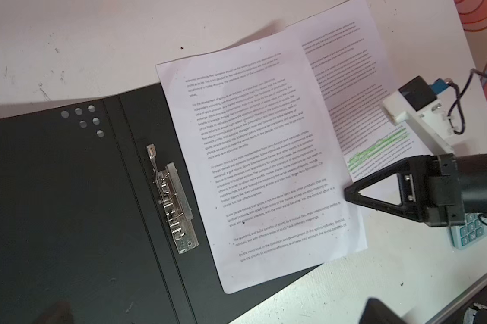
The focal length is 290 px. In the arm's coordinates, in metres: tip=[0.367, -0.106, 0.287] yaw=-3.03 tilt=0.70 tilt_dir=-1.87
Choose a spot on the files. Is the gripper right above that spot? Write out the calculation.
Files: at (265, 166)
Going straight down, the gripper lands at: (135, 239)
Offset right in the picture ≈ 0.180 m
Offset up in the picture ≈ 0.090 m
Picture right, in the arm's axes = (cos(yaw), sin(yaw)) = (cos(-3.03), sin(-3.03)) = (-0.994, -0.111)
Picture up, in the arm's axes = (-sin(yaw), cos(yaw)) = (0.111, -0.994)
Move = offset right × picture right + offset up × picture up = 0.180 × (-0.994, -0.111) + 0.090 × (0.111, -0.994) = (-0.169, -0.109) m
Goal = tip + move = (0.367, -0.106) + (-0.169, -0.109) = (0.198, -0.215) m
Length of the move = √((-0.169)² + (-0.109)²) = 0.201 m
Lined up (within 0.02 m)? 0.201 ≥ 0.02, so no
